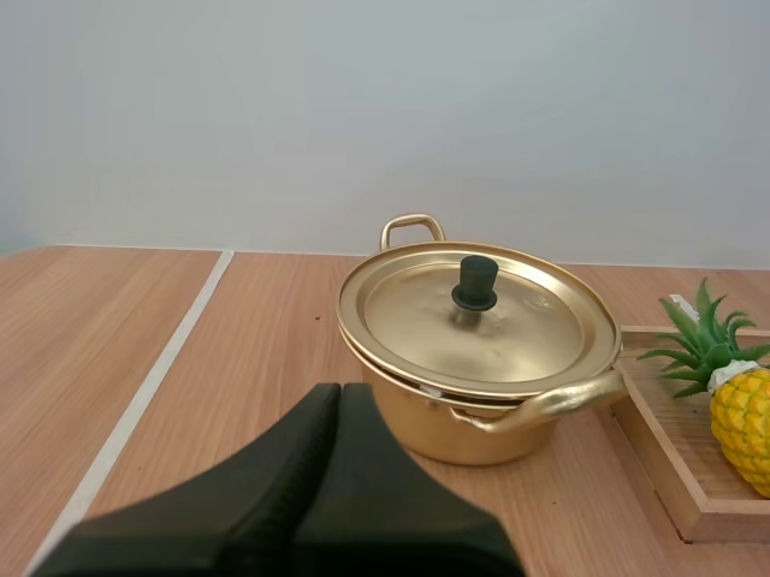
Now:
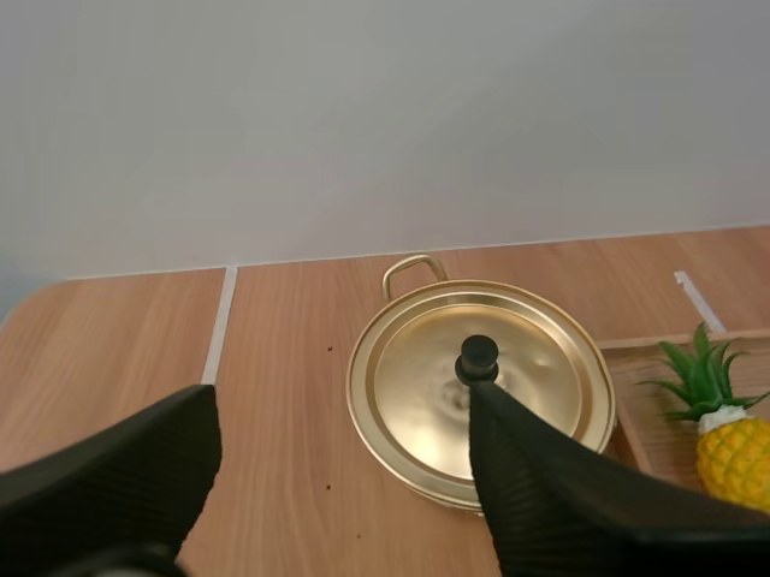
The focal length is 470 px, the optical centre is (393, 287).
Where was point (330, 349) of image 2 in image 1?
[317, 318]
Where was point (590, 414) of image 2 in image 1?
[592, 343]
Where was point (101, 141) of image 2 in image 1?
[135, 94]
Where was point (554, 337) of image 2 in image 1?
[554, 291]
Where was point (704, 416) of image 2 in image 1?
[714, 372]
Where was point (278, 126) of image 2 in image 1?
[301, 102]
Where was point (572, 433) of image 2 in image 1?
[575, 358]
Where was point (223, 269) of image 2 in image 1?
[219, 252]
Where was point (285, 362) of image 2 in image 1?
[269, 324]
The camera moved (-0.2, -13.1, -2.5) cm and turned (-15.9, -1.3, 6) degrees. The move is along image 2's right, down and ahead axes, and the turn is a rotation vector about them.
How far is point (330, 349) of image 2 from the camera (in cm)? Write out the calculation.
Same point in image 1: (317, 318)
Lens distortion: small
Corrected for the turn = (317, 318) rotated by (15.9, 1.3, -6) degrees = (323, 194)
Disparity in y = 194 - 349 = -155 px
Pixels from centre = 194 - 287 = -93 px
Depth = (focal length · move down - pixels from centre · move ahead) / disparity = (470 · (-13.1) - (-93) · (-2.5)) / (-155) = (-6157 - 232.5) / (-155) = -6389.5 / (-155) = 41.2 cm
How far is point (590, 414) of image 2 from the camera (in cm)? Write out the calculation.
Same point in image 1: (592, 343)
Lens distortion: small
Corrected for the turn = (592, 343) rotated by (15.9, 1.3, -6) degrees = (605, 189)
Disparity in y = 189 - 414 = -225 px
Pixels from centre = 189 - 287 = -98 px
Depth = (focal length · move down - pixels from centre · move ahead) / disparity = (470 · (-13.1) - (-98) · (-2.5)) / (-225) = (-6157 - 245) / (-225) = -6402 / (-225) = 28.5 cm
